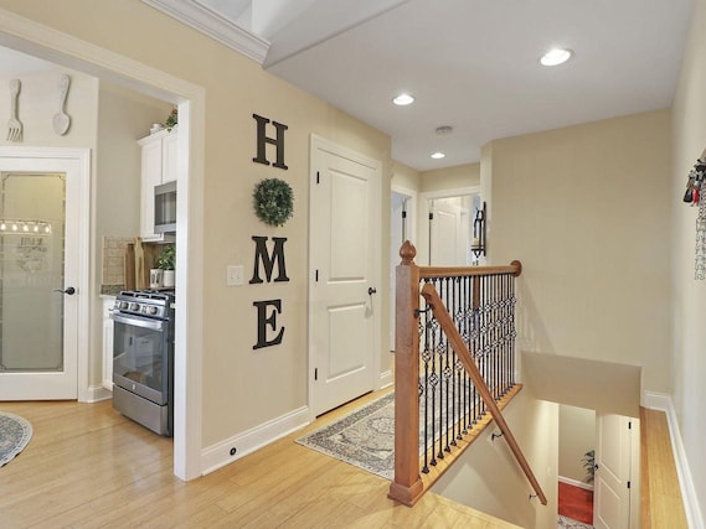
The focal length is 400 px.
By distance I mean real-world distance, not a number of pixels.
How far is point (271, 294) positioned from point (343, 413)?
3.91 ft

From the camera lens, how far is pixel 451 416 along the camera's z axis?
10.4 ft

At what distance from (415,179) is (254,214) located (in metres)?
3.16

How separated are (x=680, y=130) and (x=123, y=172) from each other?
434cm

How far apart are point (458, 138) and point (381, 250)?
4.47 feet

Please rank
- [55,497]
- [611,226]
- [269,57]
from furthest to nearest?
1. [611,226]
2. [269,57]
3. [55,497]

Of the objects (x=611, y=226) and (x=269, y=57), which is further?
(x=611, y=226)

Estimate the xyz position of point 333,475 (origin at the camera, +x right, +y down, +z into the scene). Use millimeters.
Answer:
(-114, 1200, 2280)

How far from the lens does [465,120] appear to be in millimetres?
3481

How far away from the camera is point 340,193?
3270 mm

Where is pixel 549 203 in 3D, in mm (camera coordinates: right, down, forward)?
(1786, -554, 3682)

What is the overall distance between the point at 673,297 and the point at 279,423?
296cm

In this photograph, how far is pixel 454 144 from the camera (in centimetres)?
416

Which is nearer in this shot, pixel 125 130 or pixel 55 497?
pixel 55 497

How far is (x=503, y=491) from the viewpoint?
3.15 metres

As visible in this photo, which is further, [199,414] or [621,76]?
[621,76]

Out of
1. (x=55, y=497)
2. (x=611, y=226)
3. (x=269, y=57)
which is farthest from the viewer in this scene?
(x=611, y=226)

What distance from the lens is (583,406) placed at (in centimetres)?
383

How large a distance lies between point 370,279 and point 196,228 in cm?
178

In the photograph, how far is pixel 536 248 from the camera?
12.3ft

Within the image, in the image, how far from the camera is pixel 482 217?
4.22 metres

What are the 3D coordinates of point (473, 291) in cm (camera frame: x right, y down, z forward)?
(93, 21, 312)

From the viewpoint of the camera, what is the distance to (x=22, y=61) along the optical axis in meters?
3.25
